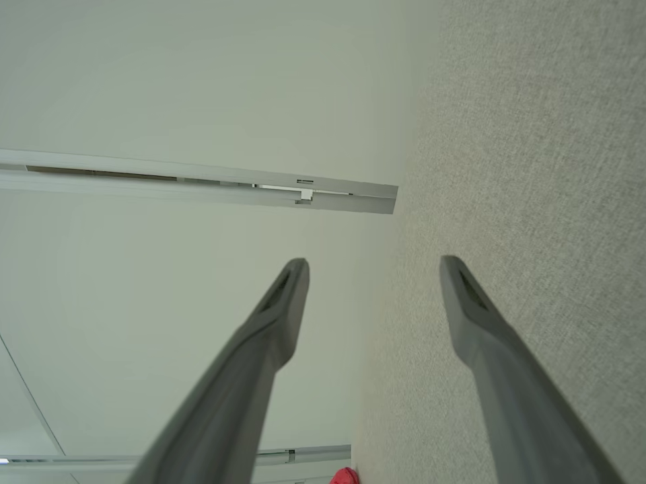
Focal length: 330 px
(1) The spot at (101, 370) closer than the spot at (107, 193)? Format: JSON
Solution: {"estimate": false}
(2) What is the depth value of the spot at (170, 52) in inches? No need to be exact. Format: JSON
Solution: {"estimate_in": 24}
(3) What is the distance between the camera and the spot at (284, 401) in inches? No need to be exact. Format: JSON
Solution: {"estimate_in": 44}
